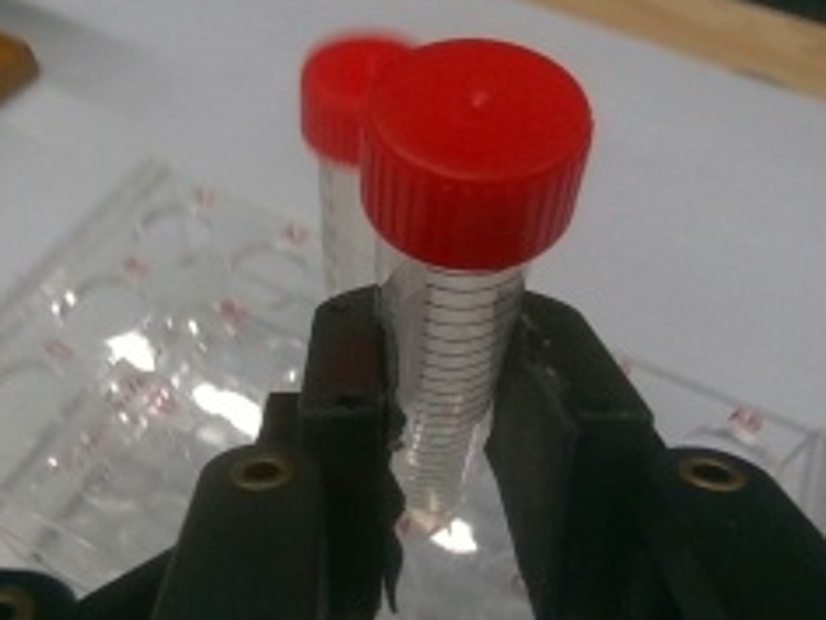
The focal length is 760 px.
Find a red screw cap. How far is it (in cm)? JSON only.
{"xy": [477, 131], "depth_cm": 5.5}
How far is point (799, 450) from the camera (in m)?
0.214
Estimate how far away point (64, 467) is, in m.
0.207
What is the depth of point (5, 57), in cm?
29.4
